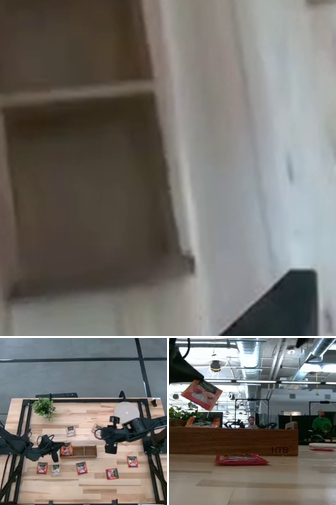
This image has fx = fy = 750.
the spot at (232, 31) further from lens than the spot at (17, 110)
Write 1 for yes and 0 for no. 1
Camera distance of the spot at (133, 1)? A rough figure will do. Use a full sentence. The camera sees the spot at (133, 1) at a depth of 378 mm.
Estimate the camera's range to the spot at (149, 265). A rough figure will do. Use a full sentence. The range from the camera to the spot at (149, 265) is 336 mm.
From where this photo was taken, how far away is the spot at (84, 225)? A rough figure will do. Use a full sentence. The image puts the spot at (84, 225) at a depth of 360 mm.
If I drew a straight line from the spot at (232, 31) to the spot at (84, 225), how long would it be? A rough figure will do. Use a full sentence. The vector from the spot at (232, 31) to the spot at (84, 225) has a length of 126 mm.
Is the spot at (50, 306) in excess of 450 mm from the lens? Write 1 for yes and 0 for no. 0
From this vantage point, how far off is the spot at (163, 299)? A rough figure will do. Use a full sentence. The distance from the camera to the spot at (163, 299) is 362 mm.
